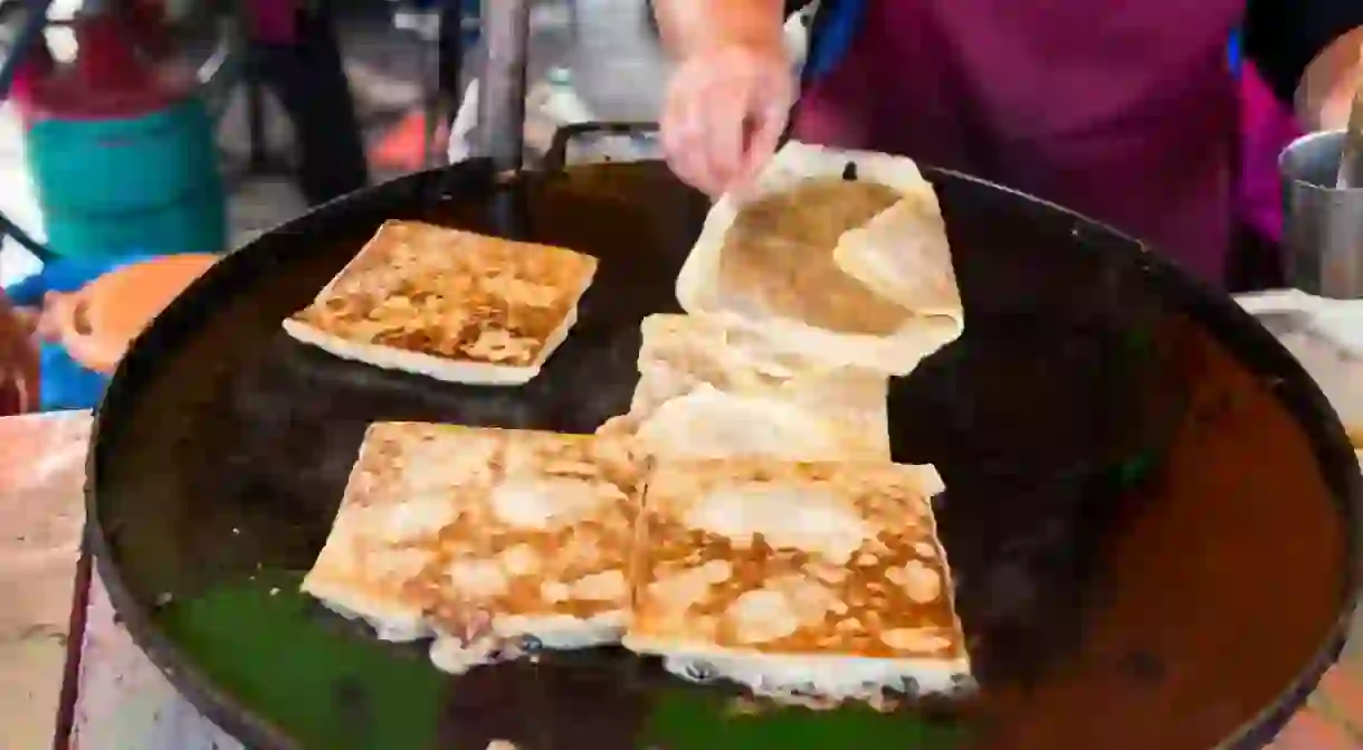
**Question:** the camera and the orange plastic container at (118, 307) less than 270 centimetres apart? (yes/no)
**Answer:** Yes.

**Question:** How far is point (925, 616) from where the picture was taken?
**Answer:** About 122.3 centimetres.

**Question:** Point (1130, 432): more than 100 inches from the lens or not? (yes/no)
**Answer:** No.

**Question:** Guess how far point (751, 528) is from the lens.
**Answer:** About 127.9 centimetres.

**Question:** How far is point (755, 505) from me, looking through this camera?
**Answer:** About 129.3 centimetres.

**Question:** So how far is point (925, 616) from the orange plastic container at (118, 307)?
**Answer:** About 73.3 centimetres.

